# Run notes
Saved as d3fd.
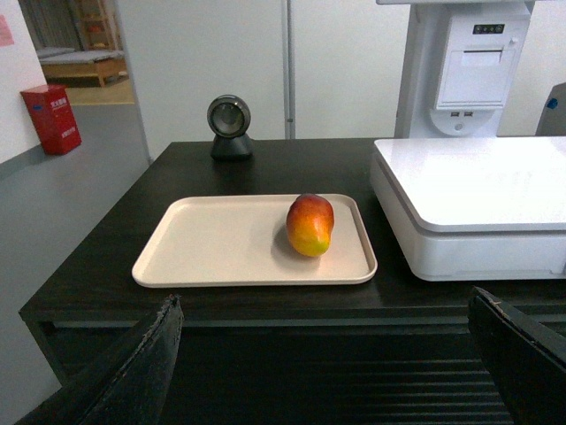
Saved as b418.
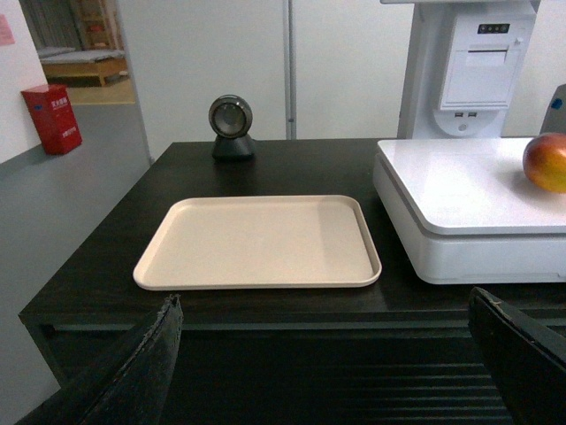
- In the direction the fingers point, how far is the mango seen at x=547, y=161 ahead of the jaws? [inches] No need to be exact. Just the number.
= 12
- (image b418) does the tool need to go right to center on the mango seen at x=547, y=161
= Yes
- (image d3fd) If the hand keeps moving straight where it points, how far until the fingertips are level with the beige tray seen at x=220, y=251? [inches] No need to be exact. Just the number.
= 13
